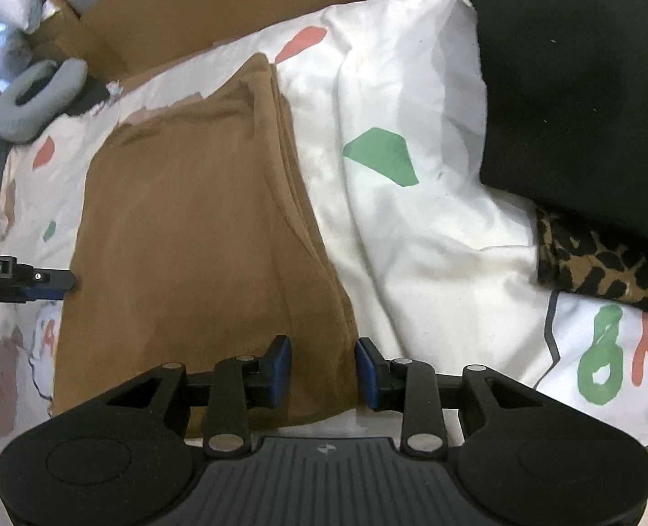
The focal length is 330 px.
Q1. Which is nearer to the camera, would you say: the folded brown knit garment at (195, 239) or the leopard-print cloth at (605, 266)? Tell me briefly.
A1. Looks like the leopard-print cloth.

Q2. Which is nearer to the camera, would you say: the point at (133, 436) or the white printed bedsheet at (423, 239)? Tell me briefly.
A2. Looks like the point at (133, 436).

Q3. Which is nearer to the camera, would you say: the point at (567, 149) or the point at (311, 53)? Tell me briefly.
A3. Looks like the point at (567, 149).

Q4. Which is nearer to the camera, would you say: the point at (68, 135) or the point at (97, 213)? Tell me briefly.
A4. Looks like the point at (97, 213).

